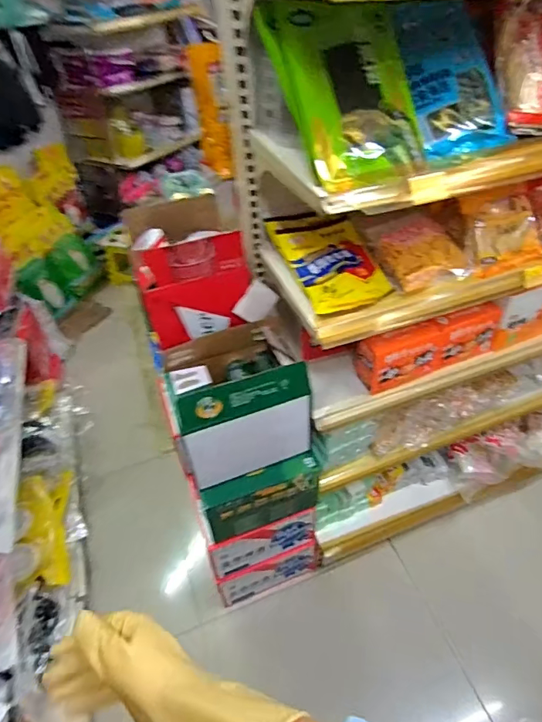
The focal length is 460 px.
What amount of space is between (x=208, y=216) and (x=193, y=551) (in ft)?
3.940

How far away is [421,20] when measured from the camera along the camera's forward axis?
2.180 feet

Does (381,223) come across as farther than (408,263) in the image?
Yes

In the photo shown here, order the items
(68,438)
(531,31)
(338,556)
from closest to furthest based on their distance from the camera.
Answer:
(531,31) < (338,556) < (68,438)

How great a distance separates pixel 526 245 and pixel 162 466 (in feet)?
4.476

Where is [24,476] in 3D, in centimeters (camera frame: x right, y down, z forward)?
(-70.6, 33.1, 138.6)

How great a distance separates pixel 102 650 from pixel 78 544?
41.45 inches

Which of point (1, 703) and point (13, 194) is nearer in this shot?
point (1, 703)

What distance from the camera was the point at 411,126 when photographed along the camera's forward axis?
25.65 inches

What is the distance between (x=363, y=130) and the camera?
65.3 centimetres

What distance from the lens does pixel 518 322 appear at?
103.1cm

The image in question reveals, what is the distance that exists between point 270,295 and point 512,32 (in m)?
0.592

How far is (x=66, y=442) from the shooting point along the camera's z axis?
1585mm

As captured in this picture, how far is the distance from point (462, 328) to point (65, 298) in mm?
1906

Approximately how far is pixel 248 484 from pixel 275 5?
0.869m

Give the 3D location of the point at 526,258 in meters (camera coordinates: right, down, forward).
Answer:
(0.523, -0.209, 0.913)

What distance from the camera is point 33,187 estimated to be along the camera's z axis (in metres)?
2.464

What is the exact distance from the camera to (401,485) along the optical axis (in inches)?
54.29

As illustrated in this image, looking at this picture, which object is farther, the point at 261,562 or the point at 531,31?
the point at 261,562

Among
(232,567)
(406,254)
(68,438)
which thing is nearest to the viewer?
(406,254)

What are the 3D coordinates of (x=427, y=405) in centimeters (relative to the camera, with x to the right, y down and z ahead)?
(39.4, 11.1, 114.4)

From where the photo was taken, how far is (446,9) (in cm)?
65.5

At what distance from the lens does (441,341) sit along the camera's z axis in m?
0.987
